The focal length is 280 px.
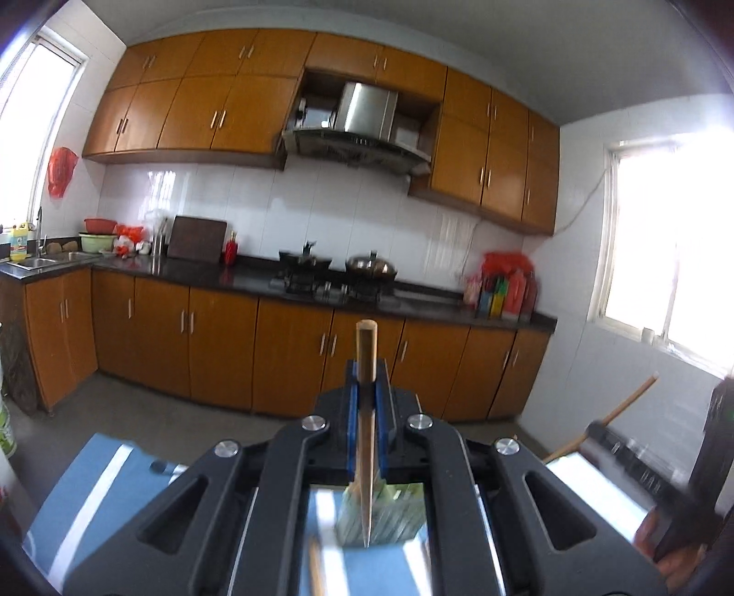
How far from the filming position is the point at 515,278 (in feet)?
5.781

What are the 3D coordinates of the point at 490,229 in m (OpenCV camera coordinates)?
(0.989, -0.557, 2.045)

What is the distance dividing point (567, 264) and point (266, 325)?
6.459 ft

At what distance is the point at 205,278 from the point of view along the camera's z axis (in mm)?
1302

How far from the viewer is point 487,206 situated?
5.319 ft

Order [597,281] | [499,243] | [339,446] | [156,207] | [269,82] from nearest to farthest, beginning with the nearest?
[339,446]
[269,82]
[597,281]
[156,207]
[499,243]

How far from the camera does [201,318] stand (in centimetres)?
124.2

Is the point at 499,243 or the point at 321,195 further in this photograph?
the point at 499,243

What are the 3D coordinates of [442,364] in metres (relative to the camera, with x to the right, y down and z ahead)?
(0.437, 0.376, 1.552)

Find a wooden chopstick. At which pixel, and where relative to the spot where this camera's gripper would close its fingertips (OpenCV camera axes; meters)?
(366, 367), offset (0.000, -0.010, -0.028)

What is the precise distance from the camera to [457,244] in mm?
2016

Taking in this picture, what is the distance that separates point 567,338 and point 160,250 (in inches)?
111.51

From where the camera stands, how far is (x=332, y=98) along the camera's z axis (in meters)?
1.611

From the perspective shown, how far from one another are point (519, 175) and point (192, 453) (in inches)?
99.91

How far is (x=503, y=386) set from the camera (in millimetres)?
1688

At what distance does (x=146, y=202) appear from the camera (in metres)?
1.519

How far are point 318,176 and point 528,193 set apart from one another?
57.85 inches

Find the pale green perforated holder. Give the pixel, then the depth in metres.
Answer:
[395, 523], 0.296 metres

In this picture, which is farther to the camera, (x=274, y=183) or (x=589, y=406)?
(x=274, y=183)
